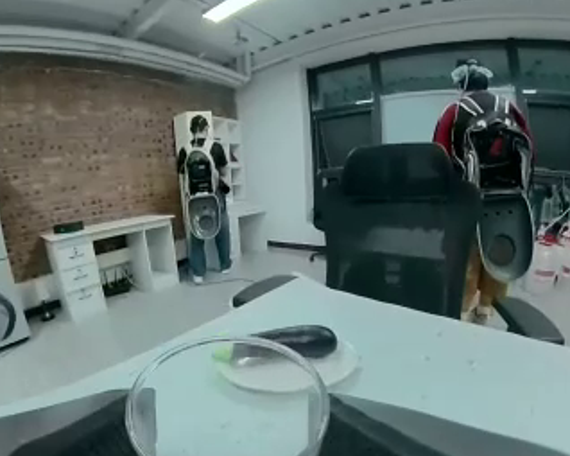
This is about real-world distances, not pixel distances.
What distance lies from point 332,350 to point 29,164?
2.904 metres

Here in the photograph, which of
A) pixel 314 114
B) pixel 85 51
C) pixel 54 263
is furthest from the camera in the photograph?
pixel 314 114

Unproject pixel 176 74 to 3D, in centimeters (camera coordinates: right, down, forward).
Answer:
(-133.8, -205.2, 318.6)

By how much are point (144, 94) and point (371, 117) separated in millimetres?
2785

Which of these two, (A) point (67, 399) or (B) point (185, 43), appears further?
(B) point (185, 43)

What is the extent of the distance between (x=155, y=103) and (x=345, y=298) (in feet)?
11.113

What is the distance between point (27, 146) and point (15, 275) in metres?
1.217

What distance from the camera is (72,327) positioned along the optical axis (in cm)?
165.6

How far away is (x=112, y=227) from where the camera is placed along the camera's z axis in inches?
83.57

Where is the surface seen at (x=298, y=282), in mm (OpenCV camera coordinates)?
(31, 119, 595)

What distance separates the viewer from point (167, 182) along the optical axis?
3166mm

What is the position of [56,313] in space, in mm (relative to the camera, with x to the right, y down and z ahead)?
(-2073, 749, 1865)

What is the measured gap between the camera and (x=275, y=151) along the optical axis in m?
3.839

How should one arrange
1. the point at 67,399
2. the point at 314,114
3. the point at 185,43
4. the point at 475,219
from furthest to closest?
the point at 314,114, the point at 185,43, the point at 475,219, the point at 67,399

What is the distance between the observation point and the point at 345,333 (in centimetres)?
39.7

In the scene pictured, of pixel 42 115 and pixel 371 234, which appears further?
pixel 42 115

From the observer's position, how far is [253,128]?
13.037 feet

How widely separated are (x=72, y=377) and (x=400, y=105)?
4.095 m

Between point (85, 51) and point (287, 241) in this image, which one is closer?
point (85, 51)

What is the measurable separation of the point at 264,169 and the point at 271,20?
6.351 feet

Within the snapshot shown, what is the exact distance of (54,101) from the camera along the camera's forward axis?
197.1 centimetres

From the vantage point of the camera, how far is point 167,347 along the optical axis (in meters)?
0.350

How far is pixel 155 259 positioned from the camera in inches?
105.13
